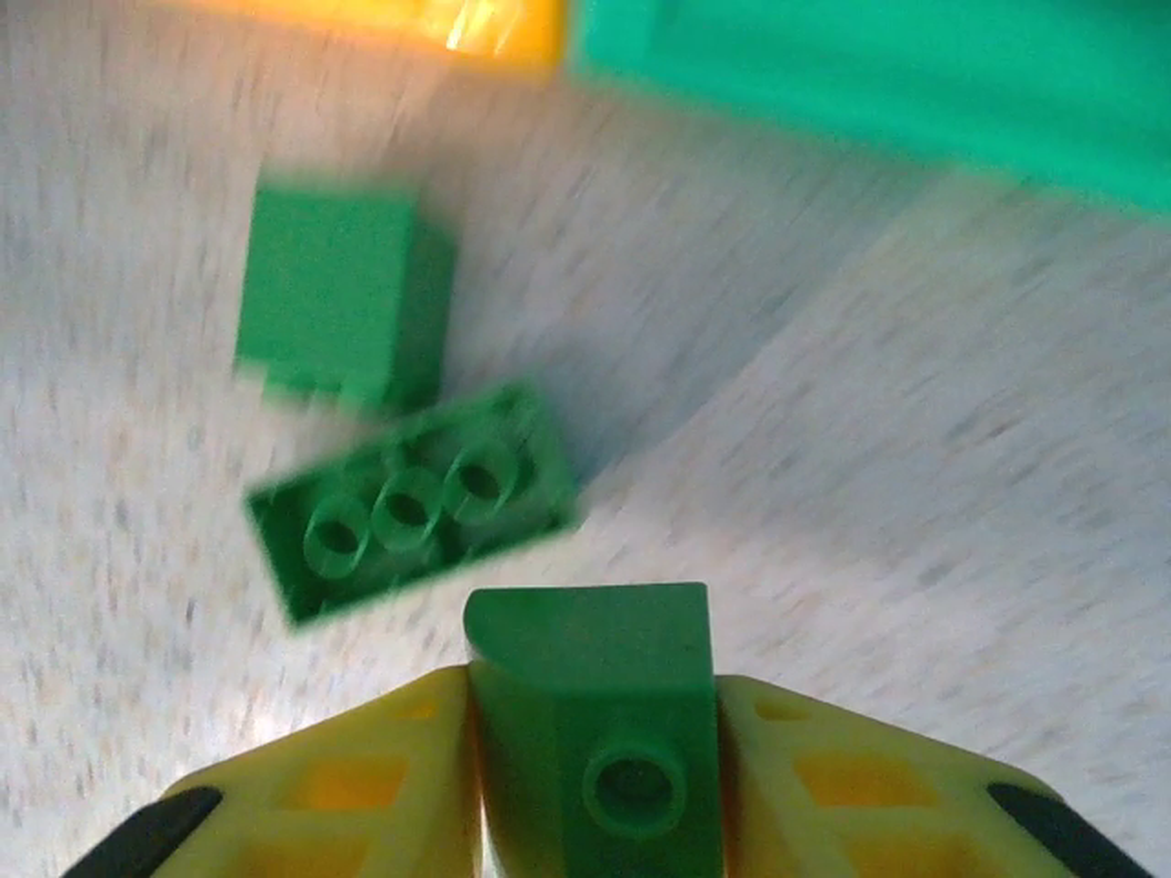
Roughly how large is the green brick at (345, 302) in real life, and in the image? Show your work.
Physical size ≈ 4.0 cm
Endpoints: (334, 399), (359, 188)
Size in pixels = √((359 − 334)² + (399 − 188)²) = 212 px
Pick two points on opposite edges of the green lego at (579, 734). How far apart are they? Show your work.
Physical size ≈ 2.6 cm
Endpoints: (481, 738), (716, 729)
Size in pixels = √((716 − 481)² + (738 − 729)²) = 235 px
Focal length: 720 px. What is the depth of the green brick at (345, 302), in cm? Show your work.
Distance from the camera = focal length × physical size / size in pixels = 720 × 4.0 / 212 = 13.6 cm
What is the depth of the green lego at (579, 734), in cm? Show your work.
Distance from the camera = focal length × physical size / size in pixels = 720 × 2.6 / 235 = 8.0 cm
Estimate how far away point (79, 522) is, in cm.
17.4
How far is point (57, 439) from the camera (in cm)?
17.4
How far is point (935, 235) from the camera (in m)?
0.153
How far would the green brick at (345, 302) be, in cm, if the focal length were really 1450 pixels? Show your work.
Distance from the camera = focal length × physical size / size in pixels = 1450 × 4.0 / 212 = 27.4 cm
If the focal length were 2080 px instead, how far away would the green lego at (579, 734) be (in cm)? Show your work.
Distance from the camera = focal length × physical size / size in pixels = 2080 × 2.6 / 235 = 23.0 cm
